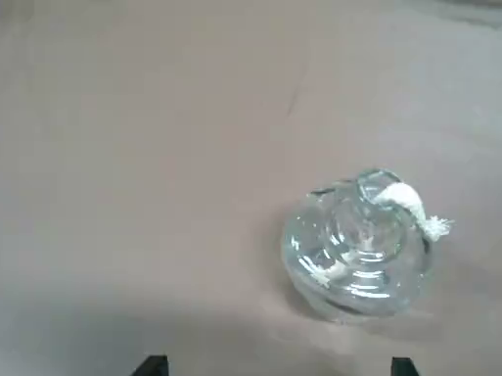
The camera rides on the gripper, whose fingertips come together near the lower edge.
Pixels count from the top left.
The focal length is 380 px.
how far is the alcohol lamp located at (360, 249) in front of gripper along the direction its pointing approx. 5.6 cm
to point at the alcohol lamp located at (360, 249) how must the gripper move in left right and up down 3.9 cm to the right, 3.9 cm up
